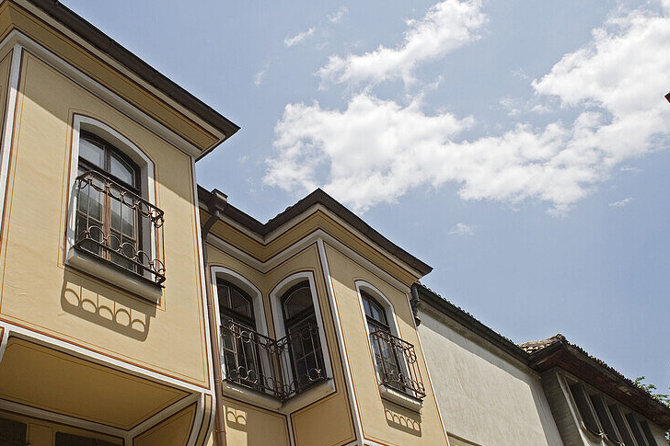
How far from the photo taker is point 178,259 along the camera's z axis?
7.99 meters

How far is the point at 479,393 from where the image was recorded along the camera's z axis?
14.3 m

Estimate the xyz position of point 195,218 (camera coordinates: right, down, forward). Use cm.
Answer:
(-187, -6, 880)

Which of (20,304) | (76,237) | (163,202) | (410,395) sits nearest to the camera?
(20,304)

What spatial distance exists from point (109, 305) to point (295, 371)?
429cm

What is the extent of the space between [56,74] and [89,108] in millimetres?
531

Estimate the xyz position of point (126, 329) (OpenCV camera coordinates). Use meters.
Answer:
(-2.13, 1.09, 6.62)

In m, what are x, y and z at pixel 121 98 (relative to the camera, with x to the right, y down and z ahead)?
(-2.79, -1.61, 8.60)

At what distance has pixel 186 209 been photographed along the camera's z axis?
8.72 m

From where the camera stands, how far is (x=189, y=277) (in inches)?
314

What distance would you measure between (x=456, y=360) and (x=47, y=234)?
9989mm

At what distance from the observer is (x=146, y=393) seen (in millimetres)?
6795

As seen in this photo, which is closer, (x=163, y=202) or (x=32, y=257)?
(x=32, y=257)

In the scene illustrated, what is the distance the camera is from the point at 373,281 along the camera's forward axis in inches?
469

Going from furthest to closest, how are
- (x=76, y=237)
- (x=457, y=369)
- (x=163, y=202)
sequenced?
1. (x=457, y=369)
2. (x=163, y=202)
3. (x=76, y=237)

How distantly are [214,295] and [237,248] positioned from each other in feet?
4.53

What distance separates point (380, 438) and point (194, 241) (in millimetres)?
3821

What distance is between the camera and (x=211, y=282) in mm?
10145

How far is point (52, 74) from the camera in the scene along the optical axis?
7.75 meters

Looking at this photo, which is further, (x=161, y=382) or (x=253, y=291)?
(x=253, y=291)

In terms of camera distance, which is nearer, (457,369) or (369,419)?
(369,419)

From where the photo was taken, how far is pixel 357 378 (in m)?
9.63

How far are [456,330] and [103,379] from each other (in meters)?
10.1
